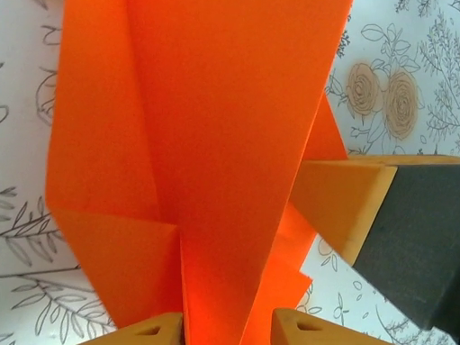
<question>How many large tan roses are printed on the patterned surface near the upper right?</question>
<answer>There are two large tan roses there.</answer>
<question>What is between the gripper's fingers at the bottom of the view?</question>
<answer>folded orange paper</answer>
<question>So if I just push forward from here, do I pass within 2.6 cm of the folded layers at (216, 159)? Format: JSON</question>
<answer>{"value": false}</answer>
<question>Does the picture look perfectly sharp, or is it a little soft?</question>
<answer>It looks a little soft, especially up close.</answer>
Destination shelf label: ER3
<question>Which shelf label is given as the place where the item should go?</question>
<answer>The item should go to shelf ER3.</answer>
